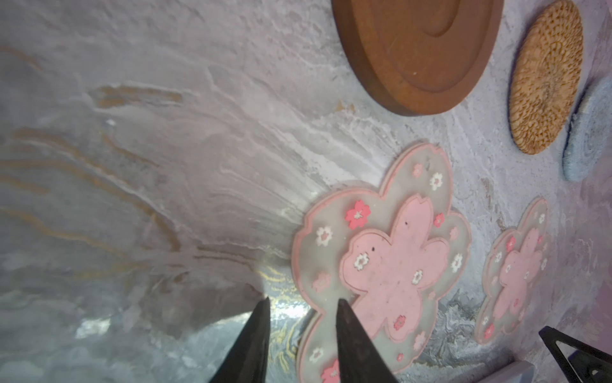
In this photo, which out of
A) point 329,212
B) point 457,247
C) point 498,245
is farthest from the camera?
point 498,245

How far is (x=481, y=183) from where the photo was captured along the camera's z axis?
167 millimetres

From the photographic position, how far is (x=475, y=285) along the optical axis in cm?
19.5

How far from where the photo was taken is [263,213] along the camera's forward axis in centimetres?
9.3

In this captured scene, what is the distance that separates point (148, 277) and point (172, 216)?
2.3 cm

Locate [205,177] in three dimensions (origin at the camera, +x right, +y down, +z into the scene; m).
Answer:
(-0.037, -0.004, 0.080)

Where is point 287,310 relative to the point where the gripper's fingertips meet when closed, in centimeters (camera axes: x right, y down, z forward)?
(-0.7, 0.7, 1.4)

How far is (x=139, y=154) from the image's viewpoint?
70mm

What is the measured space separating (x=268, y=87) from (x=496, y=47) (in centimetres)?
16.4

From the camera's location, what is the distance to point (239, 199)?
8.7cm

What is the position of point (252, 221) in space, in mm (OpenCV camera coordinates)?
(-22, 13, 91)

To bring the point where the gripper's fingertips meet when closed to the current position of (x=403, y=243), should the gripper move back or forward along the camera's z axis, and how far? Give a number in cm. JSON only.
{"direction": "forward", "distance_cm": 4.3}

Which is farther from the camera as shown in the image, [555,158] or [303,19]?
[555,158]

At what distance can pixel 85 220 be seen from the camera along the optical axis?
0.221 ft

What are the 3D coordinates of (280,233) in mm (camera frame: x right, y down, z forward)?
(-11, 20, 98)

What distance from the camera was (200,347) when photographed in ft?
0.301

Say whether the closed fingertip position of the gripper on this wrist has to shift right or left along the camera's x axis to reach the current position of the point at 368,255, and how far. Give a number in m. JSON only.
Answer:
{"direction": "right", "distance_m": 0.039}

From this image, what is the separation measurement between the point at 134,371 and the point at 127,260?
43mm

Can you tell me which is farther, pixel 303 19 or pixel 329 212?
pixel 329 212

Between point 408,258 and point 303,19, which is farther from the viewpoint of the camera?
point 408,258

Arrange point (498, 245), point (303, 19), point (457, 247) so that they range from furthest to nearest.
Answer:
point (498, 245) → point (457, 247) → point (303, 19)

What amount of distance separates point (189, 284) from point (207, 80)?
0.237 ft

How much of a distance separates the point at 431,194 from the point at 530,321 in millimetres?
318

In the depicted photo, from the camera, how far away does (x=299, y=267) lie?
0.106 meters

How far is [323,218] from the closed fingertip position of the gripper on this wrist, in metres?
0.040

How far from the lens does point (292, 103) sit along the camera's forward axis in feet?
0.294

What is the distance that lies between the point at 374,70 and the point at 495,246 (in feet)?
0.674
